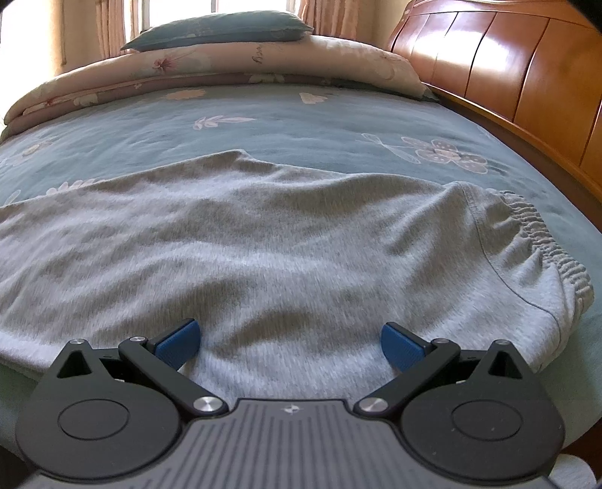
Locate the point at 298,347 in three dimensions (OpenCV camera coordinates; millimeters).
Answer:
(3, 46, 140)

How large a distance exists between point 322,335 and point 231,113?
494 millimetres

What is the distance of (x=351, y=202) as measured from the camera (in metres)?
0.232

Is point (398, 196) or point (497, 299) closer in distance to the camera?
point (497, 299)

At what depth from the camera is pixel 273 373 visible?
0.129 metres

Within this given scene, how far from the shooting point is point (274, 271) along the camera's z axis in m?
0.176

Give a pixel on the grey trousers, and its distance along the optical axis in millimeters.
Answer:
(285,240), 204 millimeters

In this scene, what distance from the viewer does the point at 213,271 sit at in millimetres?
173

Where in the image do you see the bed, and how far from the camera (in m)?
(301, 124), 0.438 m

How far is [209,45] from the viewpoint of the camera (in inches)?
28.10

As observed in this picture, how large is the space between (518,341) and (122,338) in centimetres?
23.1

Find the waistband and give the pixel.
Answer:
(542, 240)

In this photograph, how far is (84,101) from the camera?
0.747 metres

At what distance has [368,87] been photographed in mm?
817

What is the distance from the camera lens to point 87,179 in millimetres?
302

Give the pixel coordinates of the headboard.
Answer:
[508, 64]

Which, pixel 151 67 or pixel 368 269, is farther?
pixel 151 67

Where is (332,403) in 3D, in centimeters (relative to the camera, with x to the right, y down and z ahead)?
(0.9, 3.3, 5.8)

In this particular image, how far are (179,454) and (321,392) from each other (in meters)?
0.093

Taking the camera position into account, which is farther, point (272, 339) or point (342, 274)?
point (342, 274)

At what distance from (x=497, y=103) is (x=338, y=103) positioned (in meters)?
0.488
